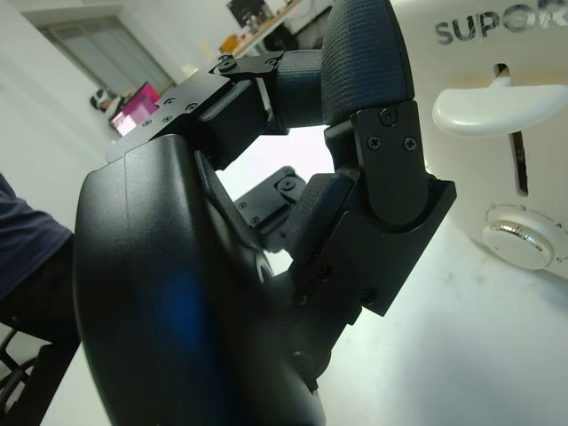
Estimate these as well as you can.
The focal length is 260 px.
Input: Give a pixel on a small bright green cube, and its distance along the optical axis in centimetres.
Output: Not in the image.
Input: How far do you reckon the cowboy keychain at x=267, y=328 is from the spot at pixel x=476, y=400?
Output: No cowboy keychain in view.
